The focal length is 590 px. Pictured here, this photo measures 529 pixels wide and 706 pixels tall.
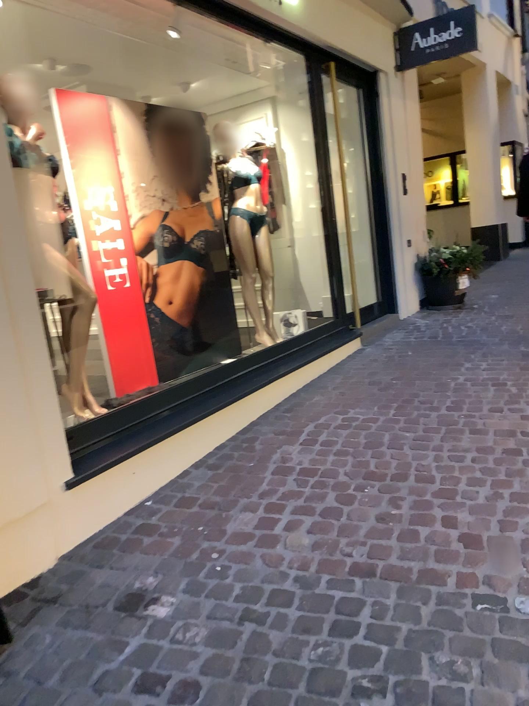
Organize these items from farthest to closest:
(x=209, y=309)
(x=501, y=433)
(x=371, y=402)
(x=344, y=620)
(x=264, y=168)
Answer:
1. (x=264, y=168)
2. (x=209, y=309)
3. (x=371, y=402)
4. (x=501, y=433)
5. (x=344, y=620)

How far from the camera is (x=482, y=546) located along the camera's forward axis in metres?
2.01

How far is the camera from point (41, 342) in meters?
2.24

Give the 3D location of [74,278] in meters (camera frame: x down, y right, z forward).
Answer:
(-0.35, -0.99, 3.08)

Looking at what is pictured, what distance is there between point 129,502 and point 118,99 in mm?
3136

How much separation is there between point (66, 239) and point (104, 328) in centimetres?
66

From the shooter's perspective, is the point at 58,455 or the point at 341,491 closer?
the point at 58,455

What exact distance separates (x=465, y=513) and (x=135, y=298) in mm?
2354

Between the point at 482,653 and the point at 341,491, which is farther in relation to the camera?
the point at 341,491

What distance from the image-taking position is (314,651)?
63.8 inches

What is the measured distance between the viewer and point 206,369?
403cm

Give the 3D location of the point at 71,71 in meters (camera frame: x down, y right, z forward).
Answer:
(-1.98, -1.39, 4.25)

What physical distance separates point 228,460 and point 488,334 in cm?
264

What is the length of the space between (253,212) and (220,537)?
9.31ft

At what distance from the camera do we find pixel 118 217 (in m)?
3.61

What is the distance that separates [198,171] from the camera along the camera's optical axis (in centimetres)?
420

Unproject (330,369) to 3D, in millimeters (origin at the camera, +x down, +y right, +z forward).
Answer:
(175, 486, 4234)

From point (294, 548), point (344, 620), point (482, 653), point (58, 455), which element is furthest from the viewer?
point (58, 455)

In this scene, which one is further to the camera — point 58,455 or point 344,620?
point 58,455

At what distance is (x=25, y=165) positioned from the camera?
264 cm

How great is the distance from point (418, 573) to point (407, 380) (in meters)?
2.03

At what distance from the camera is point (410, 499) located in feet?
7.77

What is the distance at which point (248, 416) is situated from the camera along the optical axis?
11.2ft
